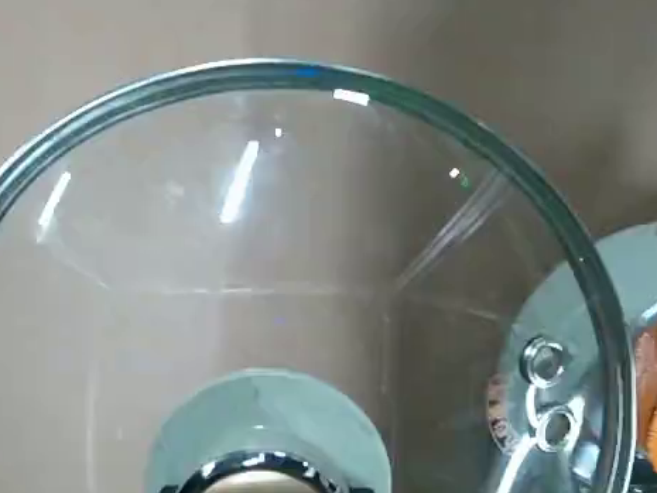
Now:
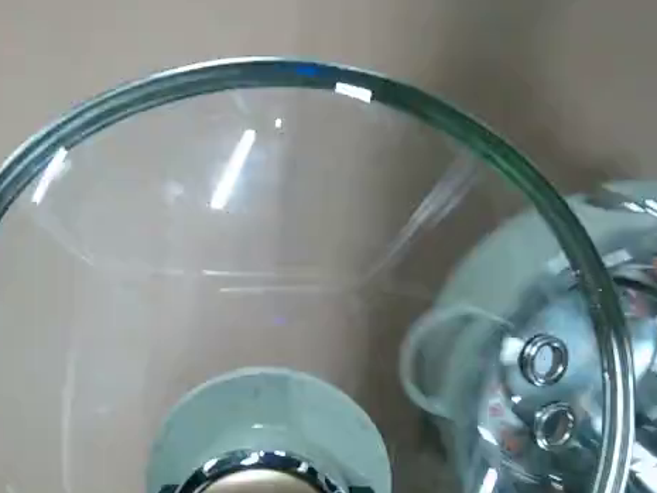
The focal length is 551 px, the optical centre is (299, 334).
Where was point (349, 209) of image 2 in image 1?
[397, 235]
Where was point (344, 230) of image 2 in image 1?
[391, 255]
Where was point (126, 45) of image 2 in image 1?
hidden
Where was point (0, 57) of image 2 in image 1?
[37, 96]
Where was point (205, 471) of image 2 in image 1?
moved
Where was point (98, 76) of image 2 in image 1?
hidden
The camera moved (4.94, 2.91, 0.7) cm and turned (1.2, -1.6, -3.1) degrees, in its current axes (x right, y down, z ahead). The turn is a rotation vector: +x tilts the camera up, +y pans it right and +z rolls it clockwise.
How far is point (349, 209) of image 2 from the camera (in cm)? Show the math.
Same point in image 1: (397, 235)
Lens distortion: small
Without the rotation = (397, 235) rotated by (-1.2, 1.6, 3.1) degrees = (418, 252)
Shift in x = 418 - 349 = 69 px
Pixels from centre = 418 - 299 = 119 px
Depth = (focal length · move right - pixels from centre · move ahead) / shift = (551 · 4.94 - 119 · 0.7) / 69 = (2721.94 - 83.3) / 69 = 2638.64 / 69 = 38.2 cm
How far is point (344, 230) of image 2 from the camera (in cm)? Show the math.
Same point in image 1: (391, 255)
Lens distortion: small
Without the rotation = (391, 255) rotated by (-1.2, 1.6, 3.1) degrees = (410, 272)
Shift in x = 410 - 344 = 66 px
Pixels from centre = 410 - 299 = 111 px
Depth = (focal length · move right - pixels from centre · move ahead) / shift = (551 · 4.94 - 111 · 0.7) / 66 = (2721.94 - 77.7) / 66 = 2644.24 / 66 = 40.1 cm
